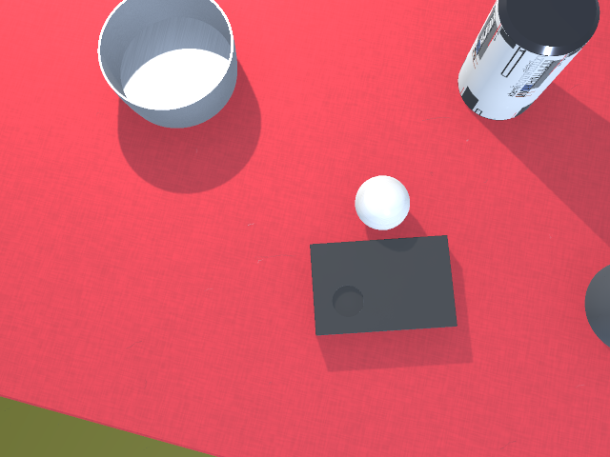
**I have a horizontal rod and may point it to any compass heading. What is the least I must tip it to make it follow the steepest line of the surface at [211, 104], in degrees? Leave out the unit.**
87

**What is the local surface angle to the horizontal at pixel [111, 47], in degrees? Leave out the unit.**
87

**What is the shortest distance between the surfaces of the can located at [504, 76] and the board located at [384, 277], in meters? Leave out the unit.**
0.109

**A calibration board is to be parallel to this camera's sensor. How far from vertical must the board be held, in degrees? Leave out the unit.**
79

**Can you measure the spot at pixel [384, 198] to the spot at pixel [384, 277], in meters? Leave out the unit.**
0.062

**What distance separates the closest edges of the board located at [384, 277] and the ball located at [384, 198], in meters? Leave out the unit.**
0.007

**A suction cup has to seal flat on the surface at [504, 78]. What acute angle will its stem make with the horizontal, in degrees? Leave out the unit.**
0

